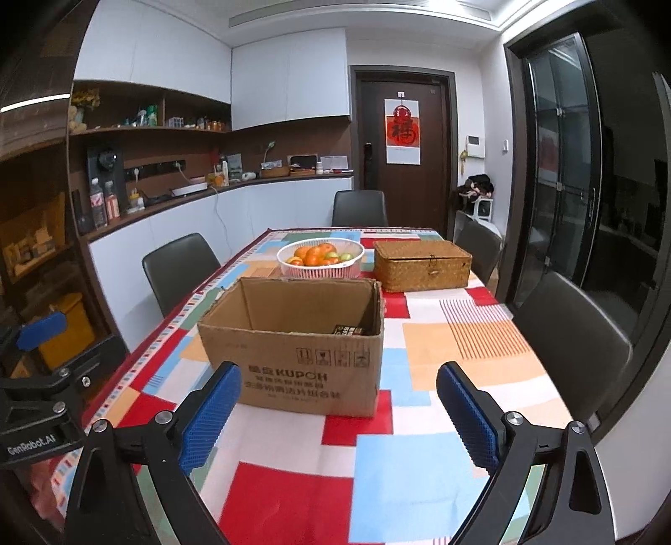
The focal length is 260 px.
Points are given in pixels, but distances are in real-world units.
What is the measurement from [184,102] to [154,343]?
1.803 metres

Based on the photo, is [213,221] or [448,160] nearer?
[213,221]

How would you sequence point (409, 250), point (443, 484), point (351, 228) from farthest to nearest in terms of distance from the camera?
point (351, 228) > point (409, 250) > point (443, 484)

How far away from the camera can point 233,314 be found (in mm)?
384

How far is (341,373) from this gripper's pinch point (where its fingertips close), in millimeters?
164

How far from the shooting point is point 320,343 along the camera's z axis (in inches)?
10.46

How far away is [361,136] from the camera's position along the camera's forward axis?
207.3cm

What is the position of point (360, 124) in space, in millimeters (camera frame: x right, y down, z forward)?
(193, -1506, 2025)

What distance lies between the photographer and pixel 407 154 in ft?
7.056

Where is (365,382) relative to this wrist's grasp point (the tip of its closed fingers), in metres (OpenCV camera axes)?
(0.030, 0.071, 0.156)

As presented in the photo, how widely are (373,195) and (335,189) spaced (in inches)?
14.20

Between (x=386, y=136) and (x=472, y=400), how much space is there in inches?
99.19

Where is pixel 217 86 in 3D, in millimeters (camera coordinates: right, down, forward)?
(-957, -1592, 1389)

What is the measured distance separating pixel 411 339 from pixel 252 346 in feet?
1.025

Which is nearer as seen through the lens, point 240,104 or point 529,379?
point 529,379

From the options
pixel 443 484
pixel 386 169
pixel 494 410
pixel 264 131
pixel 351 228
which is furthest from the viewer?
pixel 386 169

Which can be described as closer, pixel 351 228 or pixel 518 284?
pixel 351 228

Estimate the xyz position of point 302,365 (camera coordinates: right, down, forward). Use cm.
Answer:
(-4.2, 8.8, 28.5)

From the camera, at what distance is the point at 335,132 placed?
195.7cm

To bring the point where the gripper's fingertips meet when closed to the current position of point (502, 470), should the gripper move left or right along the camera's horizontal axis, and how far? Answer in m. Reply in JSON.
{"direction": "right", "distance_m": 0.044}

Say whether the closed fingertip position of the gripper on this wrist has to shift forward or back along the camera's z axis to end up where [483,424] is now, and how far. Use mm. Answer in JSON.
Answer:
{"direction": "back", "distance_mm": 60}

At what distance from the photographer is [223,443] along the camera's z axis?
28.4 cm

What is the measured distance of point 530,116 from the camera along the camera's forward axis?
3.672 ft

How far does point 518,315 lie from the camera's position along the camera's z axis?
0.568 metres

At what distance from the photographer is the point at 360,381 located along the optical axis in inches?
11.27

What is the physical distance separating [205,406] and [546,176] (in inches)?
76.39

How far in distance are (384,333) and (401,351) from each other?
6.1 centimetres
